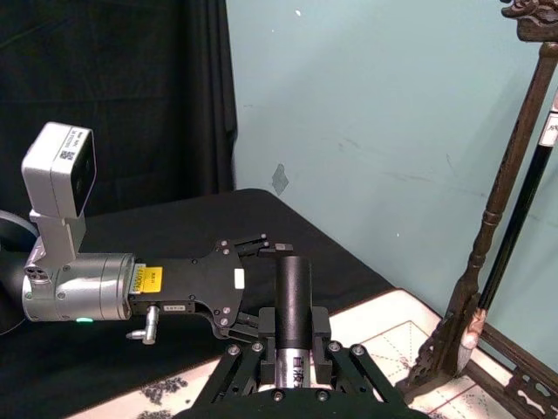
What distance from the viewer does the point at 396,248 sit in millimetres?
502

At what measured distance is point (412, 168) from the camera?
45.1cm

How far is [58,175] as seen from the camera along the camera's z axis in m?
0.191

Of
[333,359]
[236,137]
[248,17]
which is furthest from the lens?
[236,137]

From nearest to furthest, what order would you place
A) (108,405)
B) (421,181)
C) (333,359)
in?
(333,359)
(108,405)
(421,181)

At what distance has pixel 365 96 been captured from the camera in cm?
49.6

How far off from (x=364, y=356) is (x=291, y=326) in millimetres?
35

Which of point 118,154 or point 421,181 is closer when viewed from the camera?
point 421,181

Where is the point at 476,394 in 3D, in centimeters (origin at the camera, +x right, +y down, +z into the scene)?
(20.4, 18.9, 34.7)

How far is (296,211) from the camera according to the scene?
72.1 cm

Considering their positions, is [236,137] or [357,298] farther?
[236,137]

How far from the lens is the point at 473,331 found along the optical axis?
11.03 inches

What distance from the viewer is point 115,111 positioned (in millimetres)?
832

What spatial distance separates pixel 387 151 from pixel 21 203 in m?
0.833

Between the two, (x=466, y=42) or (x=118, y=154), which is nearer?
(x=466, y=42)

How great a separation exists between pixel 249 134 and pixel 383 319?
0.565 meters

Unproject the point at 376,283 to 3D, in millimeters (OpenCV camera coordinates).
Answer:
(147, 109, 508)

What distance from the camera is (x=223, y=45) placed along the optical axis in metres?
0.835

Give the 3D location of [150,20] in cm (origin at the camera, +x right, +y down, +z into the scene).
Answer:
(-29.5, -44.1, 79.4)

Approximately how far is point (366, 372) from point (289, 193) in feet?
2.021

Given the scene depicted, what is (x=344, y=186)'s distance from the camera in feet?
1.894

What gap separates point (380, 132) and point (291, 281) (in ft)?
1.247

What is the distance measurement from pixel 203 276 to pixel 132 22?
0.731m
